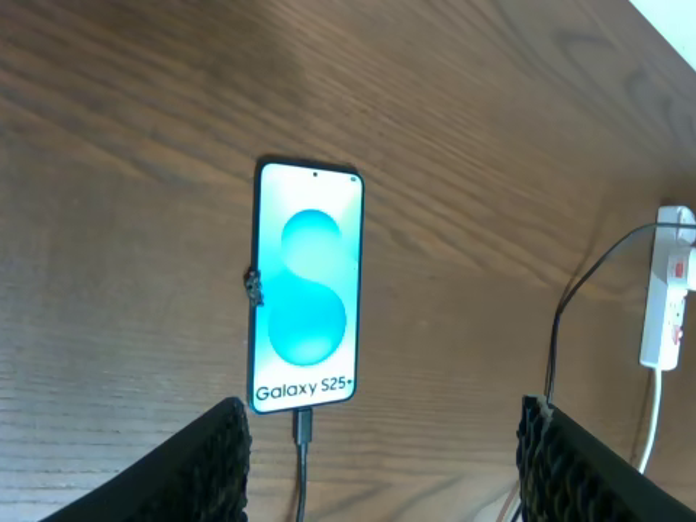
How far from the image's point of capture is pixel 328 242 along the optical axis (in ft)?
1.032

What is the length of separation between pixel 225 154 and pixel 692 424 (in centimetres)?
75.7

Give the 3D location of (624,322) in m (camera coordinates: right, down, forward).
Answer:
(0.330, 0.074, 0.532)

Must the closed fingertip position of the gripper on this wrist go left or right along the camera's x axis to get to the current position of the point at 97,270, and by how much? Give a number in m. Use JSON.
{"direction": "left", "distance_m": 0.137}

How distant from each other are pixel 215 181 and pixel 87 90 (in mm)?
76

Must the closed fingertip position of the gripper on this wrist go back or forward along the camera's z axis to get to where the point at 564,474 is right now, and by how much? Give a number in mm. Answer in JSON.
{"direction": "back", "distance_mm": 23}

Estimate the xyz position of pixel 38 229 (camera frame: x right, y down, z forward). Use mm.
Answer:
(-151, -15, 244)

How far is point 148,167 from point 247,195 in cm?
5.6

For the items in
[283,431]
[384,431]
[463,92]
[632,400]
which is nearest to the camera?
[283,431]

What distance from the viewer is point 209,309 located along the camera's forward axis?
287 millimetres

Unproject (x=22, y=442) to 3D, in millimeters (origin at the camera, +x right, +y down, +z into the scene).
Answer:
(-158, 89, 244)

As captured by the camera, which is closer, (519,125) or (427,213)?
(427,213)

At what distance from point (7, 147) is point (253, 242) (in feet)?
0.413

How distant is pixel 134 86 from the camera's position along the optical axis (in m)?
0.262

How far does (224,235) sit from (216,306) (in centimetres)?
4.3

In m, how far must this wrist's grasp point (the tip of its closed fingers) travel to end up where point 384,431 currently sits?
0.278

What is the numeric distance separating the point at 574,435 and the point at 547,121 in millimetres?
435

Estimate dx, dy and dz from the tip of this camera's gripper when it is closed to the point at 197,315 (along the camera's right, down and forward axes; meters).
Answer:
(-0.095, -0.002, 0.189)

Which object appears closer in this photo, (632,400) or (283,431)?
(283,431)

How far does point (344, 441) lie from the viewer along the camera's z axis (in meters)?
0.338

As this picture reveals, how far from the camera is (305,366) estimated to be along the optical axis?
0.310 meters

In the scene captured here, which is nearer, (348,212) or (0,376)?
(0,376)

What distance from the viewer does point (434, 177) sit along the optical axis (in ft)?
1.218

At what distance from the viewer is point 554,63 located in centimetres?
44.8

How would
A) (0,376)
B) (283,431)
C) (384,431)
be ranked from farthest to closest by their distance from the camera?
(384,431) → (283,431) → (0,376)

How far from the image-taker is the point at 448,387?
0.388 meters

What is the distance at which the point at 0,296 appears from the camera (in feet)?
0.779
